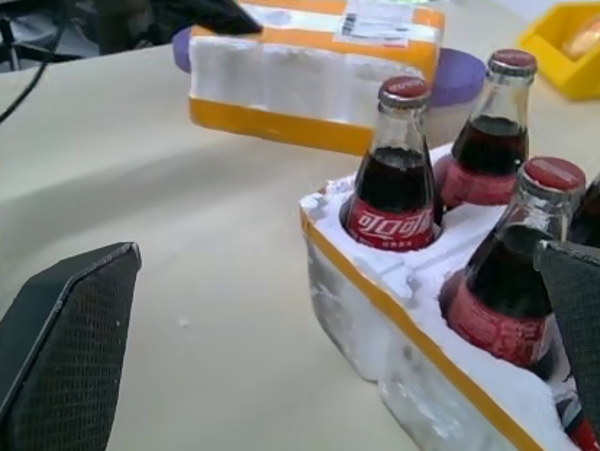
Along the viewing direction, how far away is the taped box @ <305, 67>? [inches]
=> 21.8
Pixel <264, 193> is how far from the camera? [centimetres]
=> 54.3
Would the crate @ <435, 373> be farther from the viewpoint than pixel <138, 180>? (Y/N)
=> N
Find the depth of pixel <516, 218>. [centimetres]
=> 26.5
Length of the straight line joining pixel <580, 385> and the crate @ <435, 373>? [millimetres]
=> 217
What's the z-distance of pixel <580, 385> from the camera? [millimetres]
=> 93
